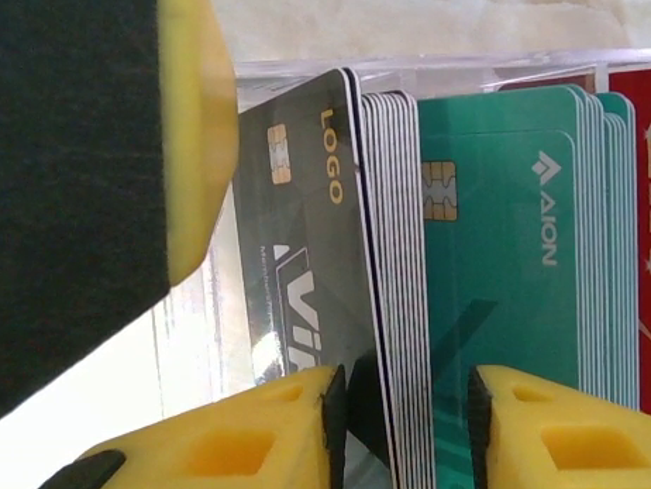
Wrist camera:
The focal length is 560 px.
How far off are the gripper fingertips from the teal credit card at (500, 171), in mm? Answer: 41 mm.
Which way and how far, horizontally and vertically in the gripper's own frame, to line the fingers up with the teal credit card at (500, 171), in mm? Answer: 16 mm right and 33 mm up.
